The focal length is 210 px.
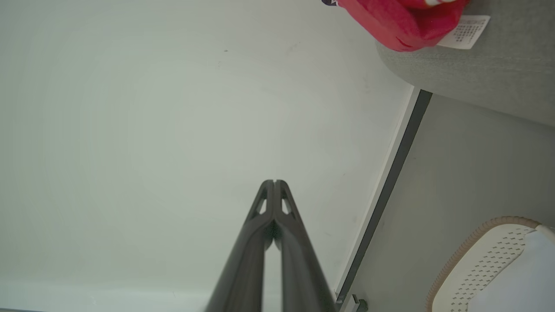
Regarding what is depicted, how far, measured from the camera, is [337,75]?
0.579 m

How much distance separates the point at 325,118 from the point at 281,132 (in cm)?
13.7

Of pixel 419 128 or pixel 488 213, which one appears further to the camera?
pixel 419 128

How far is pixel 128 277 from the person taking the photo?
36.13 inches

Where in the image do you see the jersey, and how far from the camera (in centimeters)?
[403, 19], 16.0 centimeters

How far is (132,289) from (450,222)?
1268 millimetres

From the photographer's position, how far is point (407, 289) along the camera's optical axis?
67.1 cm

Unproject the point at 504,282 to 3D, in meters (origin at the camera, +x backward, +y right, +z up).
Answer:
(-0.363, 0.421, -0.204)

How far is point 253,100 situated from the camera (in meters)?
0.598

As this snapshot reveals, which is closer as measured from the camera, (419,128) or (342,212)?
(419,128)

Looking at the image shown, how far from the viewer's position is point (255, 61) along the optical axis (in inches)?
21.65

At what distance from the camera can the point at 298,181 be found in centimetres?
73.8

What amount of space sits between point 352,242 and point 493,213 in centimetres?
53.5

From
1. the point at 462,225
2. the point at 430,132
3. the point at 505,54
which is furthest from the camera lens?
the point at 430,132

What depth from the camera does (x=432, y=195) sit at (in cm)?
60.3

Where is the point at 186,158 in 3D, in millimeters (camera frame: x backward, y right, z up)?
(-669, -286, 44)

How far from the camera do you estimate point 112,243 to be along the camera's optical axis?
81.7 centimetres

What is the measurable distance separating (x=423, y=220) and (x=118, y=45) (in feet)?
3.141

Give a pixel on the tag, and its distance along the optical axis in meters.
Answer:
[467,32], 0.163 meters
